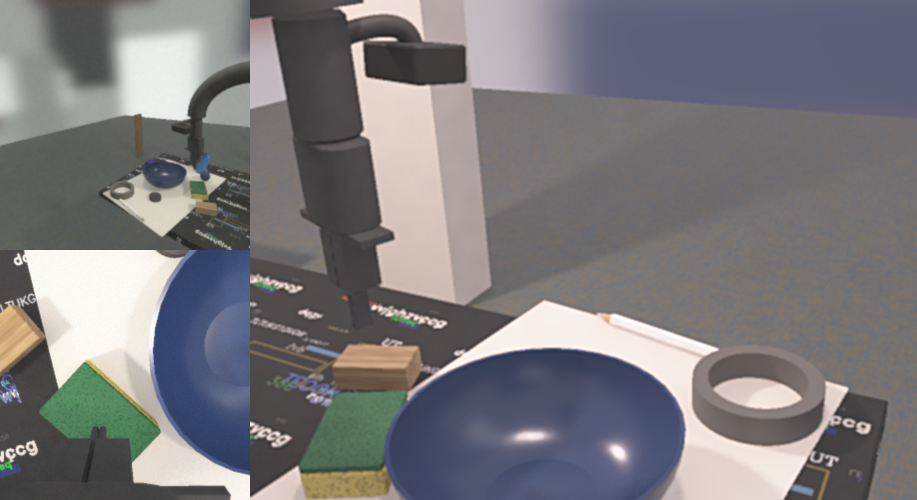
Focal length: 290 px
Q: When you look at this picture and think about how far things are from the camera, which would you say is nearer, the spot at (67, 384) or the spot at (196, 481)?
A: the spot at (67, 384)
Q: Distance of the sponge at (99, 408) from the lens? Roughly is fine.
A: 24 centimeters
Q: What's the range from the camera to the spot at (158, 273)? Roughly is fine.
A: 25 centimeters
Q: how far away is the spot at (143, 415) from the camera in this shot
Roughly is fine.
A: 24 centimeters
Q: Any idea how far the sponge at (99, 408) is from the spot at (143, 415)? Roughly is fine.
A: 4 centimeters
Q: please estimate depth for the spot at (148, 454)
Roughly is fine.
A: 27 centimeters
